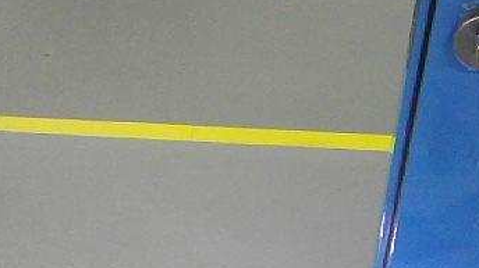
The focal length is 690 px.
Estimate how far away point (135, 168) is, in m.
1.69
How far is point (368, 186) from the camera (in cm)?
164.0
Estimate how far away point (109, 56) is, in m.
1.96
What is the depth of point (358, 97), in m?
1.82
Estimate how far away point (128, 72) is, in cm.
189.0
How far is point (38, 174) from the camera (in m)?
1.68
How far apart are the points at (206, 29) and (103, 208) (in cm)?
69.1
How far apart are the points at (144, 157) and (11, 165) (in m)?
0.34
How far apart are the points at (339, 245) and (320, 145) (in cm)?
30.8
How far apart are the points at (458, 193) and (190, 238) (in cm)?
97.5
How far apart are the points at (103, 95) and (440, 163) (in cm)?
140.3
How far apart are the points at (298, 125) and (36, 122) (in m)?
0.69
